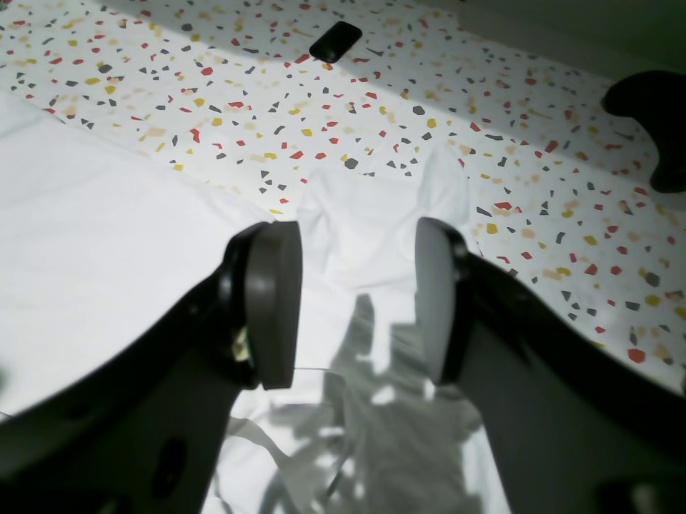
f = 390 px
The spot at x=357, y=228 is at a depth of 36.9 centimeters.
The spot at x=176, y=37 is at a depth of 46.6 centimeters.
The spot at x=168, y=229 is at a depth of 36.1 centimeters.
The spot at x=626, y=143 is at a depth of 41.5 centimeters.
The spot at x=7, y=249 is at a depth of 34.3 centimeters.
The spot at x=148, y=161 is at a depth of 38.9 centimeters.
